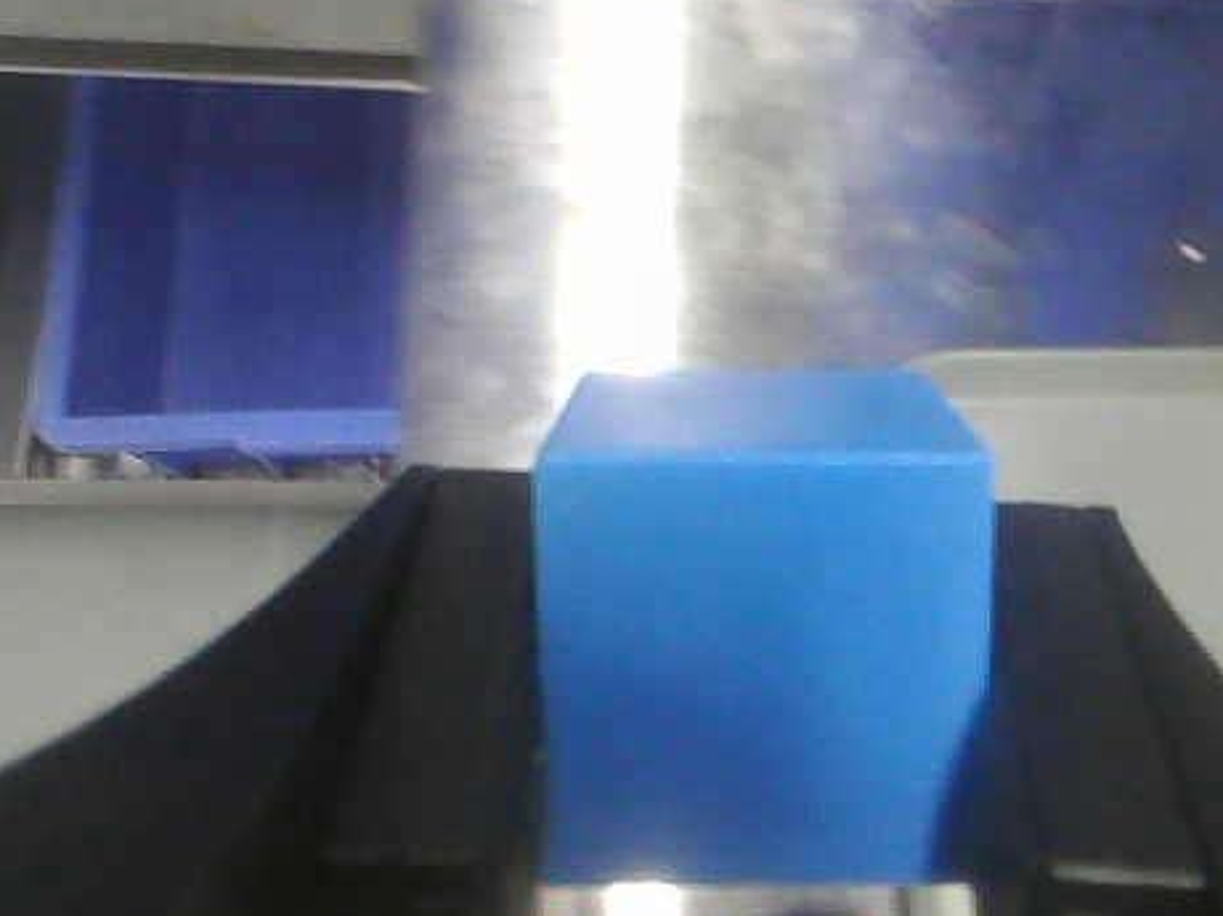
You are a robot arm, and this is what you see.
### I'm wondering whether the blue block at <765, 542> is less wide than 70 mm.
yep

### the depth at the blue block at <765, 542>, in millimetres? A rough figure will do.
94

